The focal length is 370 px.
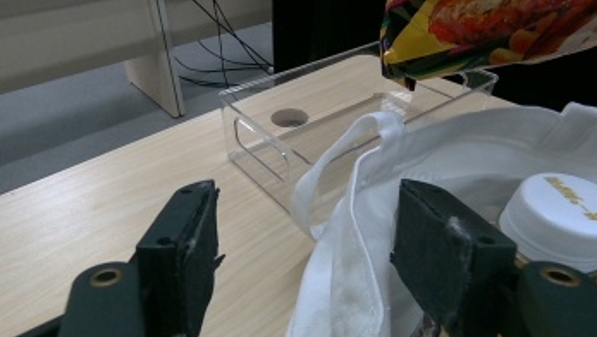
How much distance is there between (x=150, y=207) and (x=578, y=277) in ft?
1.14

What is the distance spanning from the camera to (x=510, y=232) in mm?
126

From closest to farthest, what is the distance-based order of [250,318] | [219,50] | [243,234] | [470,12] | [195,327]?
1. [195,327]
2. [470,12]
3. [250,318]
4. [243,234]
5. [219,50]

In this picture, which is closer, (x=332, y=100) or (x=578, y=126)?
(x=578, y=126)

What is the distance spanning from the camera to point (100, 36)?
1365mm

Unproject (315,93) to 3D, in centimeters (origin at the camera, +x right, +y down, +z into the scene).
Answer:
(2.2, -10.1, 51.2)

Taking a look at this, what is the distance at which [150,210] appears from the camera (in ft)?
1.15

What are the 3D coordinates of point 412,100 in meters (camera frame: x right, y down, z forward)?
(0.158, -0.095, 0.536)

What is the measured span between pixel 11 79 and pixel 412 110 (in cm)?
135.7

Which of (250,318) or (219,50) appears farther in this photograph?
(219,50)

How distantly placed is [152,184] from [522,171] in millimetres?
334

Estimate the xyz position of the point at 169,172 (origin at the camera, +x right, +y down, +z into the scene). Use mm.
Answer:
(-141, 5, 399)

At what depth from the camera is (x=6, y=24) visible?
1.15 meters

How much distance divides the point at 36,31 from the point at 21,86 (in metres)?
0.20

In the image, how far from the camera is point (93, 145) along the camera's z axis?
1.57m

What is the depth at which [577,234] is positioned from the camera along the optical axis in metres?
0.11

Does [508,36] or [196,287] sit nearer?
[196,287]

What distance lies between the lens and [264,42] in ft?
7.43

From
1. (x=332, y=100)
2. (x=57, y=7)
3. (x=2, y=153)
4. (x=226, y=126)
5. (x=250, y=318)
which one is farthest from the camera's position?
(x=2, y=153)

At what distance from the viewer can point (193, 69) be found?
213.8 cm

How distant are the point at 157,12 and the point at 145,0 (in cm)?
5.9

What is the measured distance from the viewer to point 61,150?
153.8 cm
